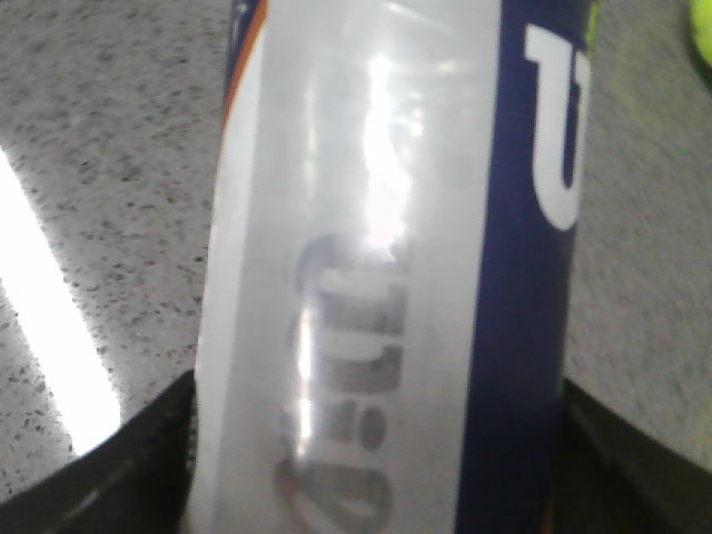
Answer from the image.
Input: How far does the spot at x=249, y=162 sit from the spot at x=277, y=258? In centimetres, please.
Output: 1.4 cm.
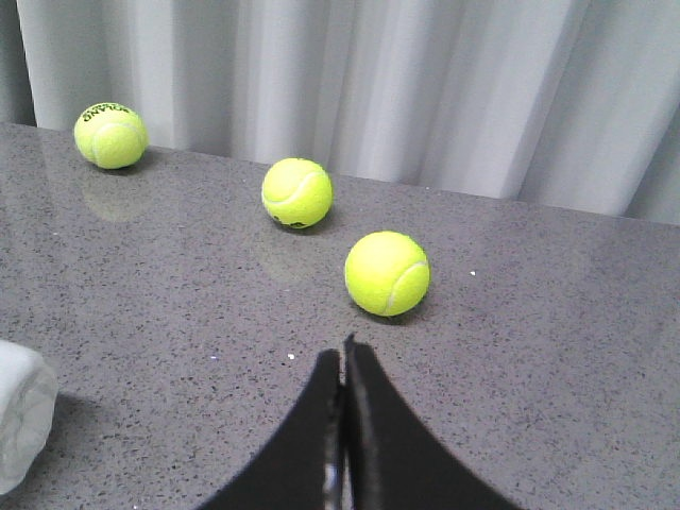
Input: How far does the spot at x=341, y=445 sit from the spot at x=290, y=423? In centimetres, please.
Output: 0.9 cm.
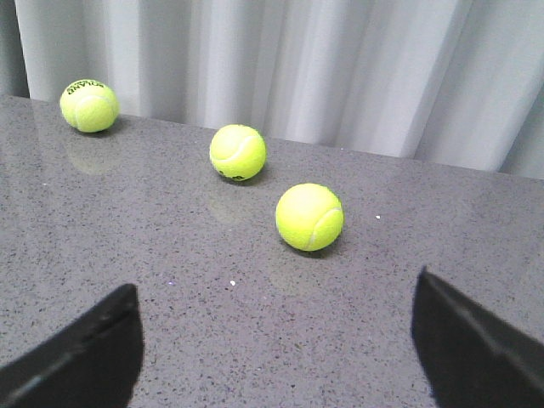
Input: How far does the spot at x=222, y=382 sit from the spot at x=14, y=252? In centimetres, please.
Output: 21.7 cm.
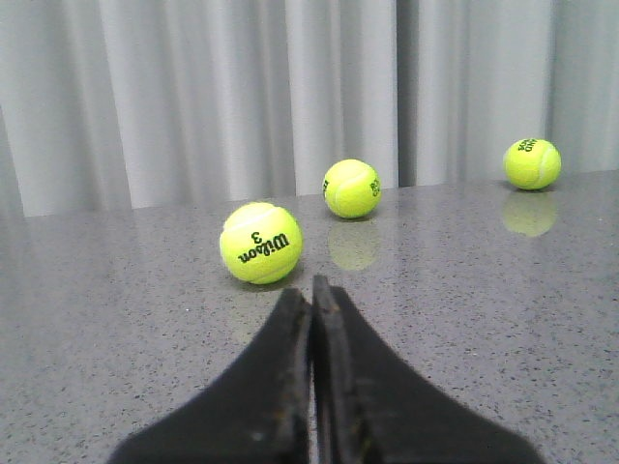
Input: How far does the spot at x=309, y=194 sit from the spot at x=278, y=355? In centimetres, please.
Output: 59.5 cm.
